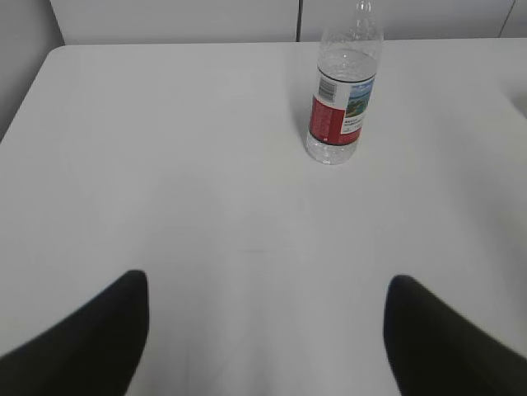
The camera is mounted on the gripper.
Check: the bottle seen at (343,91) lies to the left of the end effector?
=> No
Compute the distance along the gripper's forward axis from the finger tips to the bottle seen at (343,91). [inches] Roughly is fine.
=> 13
